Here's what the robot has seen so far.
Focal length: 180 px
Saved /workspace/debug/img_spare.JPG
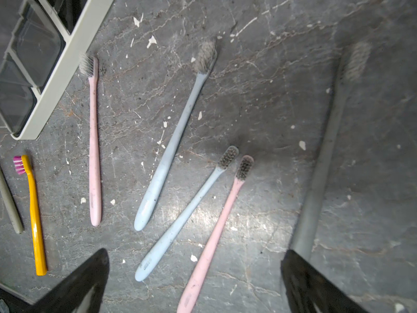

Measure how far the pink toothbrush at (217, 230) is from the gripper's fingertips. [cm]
7.2 centimeters
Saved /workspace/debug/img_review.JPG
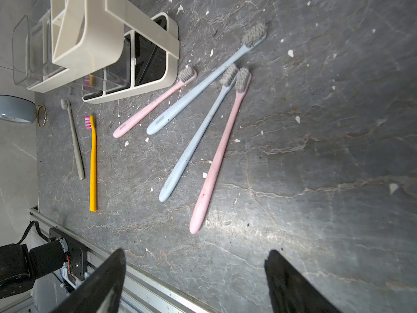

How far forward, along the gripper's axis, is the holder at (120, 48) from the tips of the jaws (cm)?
12.8 centimeters
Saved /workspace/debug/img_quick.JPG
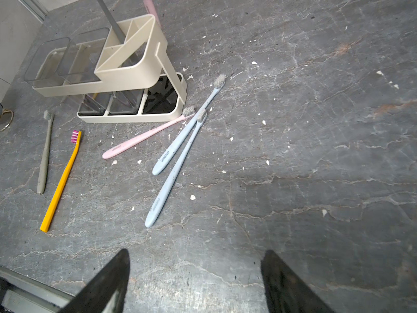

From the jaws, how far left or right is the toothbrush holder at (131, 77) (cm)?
Left: 8.3 centimeters
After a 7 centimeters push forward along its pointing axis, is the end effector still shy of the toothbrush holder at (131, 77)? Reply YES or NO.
YES
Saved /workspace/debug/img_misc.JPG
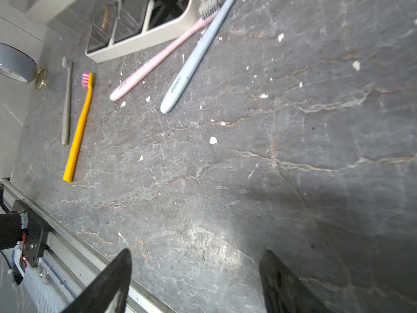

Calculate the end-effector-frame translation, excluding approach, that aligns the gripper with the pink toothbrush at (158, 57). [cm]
Left: 5.3 centimeters; up: 9.3 centimeters
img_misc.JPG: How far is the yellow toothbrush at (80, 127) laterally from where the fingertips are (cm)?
Left: 20.4 centimeters
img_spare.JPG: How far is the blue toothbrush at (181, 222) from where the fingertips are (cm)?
8.1 centimeters
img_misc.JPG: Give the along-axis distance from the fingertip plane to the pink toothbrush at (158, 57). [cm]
18.2 centimeters
